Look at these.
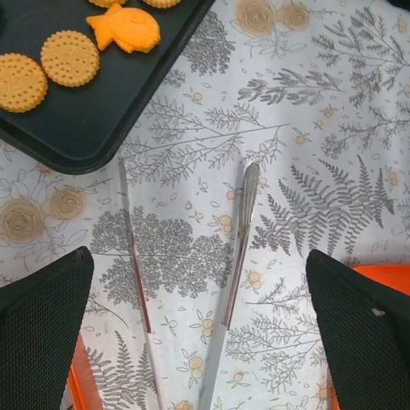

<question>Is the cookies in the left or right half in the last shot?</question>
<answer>left</answer>
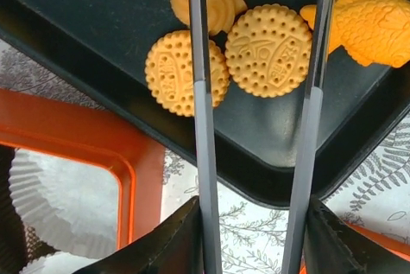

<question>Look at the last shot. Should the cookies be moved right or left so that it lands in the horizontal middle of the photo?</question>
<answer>left</answer>
